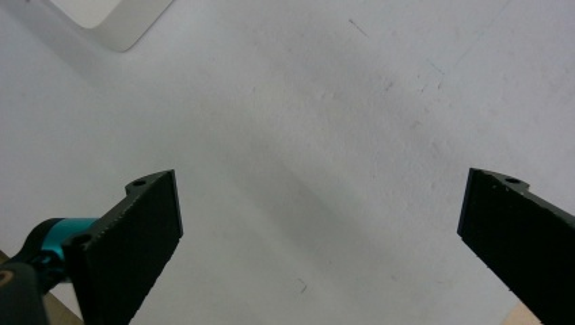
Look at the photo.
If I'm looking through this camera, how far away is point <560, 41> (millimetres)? 173 mm.
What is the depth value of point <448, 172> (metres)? 0.172 m.
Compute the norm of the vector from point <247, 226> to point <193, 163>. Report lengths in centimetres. 4.9 cm.
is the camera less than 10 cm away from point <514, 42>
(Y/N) N.
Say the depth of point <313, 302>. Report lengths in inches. 6.7 in.
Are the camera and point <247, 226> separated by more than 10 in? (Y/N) N.
